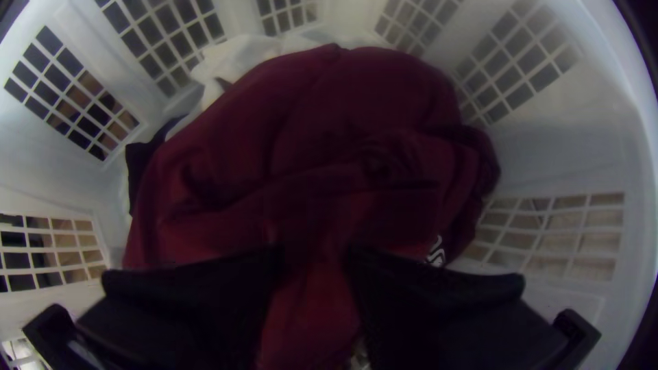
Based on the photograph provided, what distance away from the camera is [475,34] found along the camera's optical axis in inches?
6.10

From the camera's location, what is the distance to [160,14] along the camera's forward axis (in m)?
0.149

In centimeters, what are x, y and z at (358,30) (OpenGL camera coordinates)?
(6.5, 22.3, -27.3)

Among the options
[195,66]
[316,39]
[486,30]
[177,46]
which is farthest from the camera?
[316,39]

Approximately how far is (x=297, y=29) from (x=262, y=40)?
0.280ft

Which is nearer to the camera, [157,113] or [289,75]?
[289,75]

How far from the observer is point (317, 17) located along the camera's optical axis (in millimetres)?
267

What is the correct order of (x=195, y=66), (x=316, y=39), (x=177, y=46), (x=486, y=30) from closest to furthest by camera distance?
(x=486, y=30), (x=177, y=46), (x=195, y=66), (x=316, y=39)

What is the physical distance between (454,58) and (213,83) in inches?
10.23

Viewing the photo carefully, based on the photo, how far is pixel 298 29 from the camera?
27.1 centimetres

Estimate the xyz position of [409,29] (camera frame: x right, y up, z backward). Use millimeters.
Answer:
(119, 196, -223)

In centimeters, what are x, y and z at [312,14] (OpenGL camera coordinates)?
(0.1, 24.1, -26.1)

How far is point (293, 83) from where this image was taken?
6.46 inches

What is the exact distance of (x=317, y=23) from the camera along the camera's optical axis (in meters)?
0.273

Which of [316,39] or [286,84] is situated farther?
[316,39]

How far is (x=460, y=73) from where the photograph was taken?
206mm

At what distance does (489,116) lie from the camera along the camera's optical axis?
0.662ft

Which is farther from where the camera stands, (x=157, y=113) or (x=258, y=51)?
(x=157, y=113)

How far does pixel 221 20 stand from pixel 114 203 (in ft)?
0.892

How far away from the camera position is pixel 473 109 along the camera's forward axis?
0.217m

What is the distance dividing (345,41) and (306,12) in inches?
2.67

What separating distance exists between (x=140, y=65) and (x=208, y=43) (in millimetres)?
84

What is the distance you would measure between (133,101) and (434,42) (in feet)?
1.180
